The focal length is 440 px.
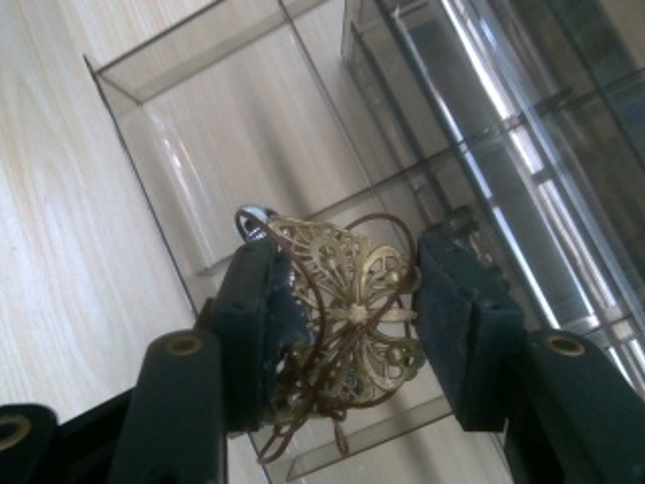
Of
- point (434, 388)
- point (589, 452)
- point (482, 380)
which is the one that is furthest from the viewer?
point (434, 388)

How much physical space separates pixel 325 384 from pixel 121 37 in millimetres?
224

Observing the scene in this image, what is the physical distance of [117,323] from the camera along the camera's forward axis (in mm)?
217

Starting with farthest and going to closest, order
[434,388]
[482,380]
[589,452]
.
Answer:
[434,388], [482,380], [589,452]

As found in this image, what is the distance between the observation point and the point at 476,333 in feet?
0.237

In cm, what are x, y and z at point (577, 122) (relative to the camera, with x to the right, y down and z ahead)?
(12.6, -5.9, 22.0)

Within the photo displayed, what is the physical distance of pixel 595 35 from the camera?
224 millimetres

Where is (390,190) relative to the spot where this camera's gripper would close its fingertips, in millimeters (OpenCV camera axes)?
(29, -32, 109)

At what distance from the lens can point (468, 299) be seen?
7.6cm

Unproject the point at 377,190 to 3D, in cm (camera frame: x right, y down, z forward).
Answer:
(2.8, -2.6, 22.2)

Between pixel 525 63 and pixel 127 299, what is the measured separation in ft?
0.765

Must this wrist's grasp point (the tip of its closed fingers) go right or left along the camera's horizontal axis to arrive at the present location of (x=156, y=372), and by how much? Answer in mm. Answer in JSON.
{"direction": "left", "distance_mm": 28}

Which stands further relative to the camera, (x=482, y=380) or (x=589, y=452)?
(x=482, y=380)

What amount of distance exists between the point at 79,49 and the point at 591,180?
0.273 meters

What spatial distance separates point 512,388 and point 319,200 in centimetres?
15.9

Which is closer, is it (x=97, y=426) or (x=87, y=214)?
(x=97, y=426)

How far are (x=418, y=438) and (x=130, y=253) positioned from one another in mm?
170

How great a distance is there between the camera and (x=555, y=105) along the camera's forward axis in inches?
8.71

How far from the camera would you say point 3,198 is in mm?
223

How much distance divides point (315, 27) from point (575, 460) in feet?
0.746

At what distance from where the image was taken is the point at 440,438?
0.693ft

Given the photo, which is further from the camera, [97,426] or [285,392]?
[285,392]

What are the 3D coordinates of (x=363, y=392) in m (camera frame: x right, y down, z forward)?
(0.009, 0.033, 0.096)

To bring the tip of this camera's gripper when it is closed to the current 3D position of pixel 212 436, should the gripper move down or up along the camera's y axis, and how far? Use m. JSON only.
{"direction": "down", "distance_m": 0.016}

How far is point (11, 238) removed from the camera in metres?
0.221

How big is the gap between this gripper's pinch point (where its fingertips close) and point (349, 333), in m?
0.022

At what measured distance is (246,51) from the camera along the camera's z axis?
0.229 metres
